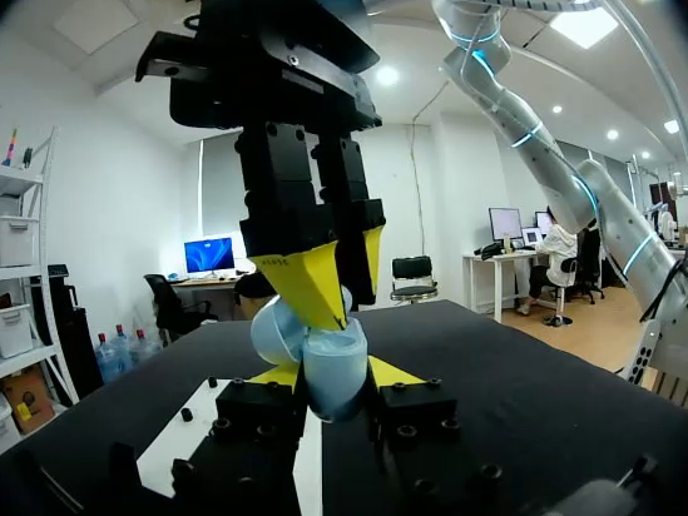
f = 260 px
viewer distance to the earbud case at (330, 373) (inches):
3.4
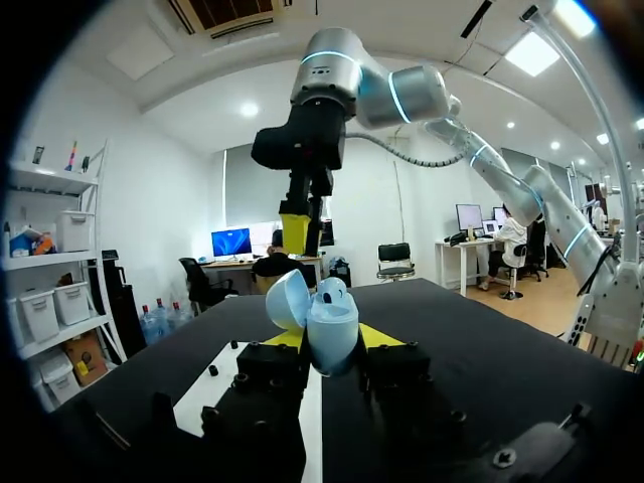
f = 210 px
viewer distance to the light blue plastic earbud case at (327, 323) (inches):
3.5
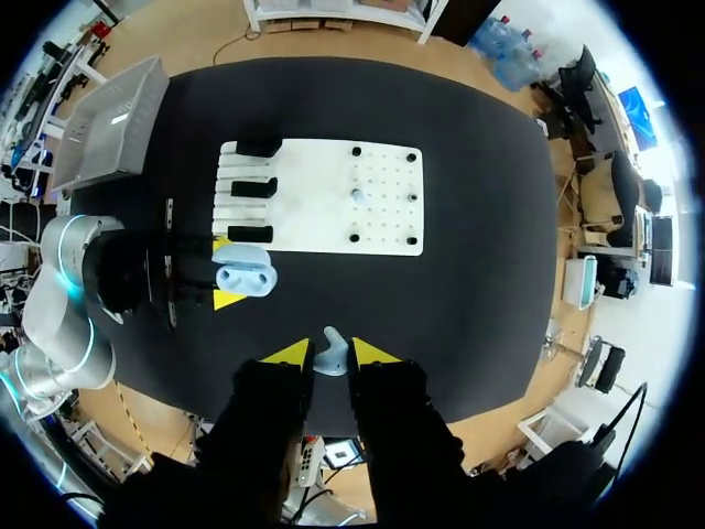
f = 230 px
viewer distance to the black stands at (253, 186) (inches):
10.8
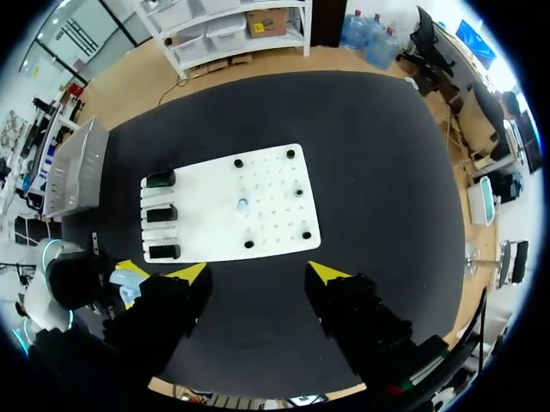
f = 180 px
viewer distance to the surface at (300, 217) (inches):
9.9
